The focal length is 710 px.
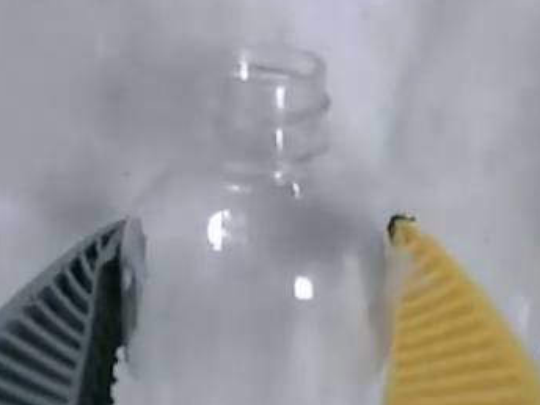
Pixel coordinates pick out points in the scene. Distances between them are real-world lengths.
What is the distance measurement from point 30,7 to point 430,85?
68 mm

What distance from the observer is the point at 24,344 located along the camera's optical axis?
9.4cm

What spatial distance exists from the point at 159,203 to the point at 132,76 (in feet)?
0.080

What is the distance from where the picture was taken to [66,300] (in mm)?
105

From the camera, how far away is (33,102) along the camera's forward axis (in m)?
0.118

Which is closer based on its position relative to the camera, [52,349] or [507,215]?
[52,349]

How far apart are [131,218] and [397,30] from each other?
5.8cm

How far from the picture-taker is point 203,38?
0.115 m

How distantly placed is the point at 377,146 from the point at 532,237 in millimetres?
36

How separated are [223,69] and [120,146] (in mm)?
23

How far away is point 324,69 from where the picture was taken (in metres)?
0.119

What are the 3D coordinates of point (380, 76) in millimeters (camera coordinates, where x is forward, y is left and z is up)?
(121, -19, 21)

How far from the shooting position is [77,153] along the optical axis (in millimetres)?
123

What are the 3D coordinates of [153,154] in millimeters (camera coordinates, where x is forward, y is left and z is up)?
(124, 21, 8)

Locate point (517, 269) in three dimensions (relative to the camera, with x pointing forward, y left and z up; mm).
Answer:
(141, -47, -12)

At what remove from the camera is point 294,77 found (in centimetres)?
11.9

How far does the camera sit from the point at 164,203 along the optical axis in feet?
0.421

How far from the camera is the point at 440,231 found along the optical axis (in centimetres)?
13.6
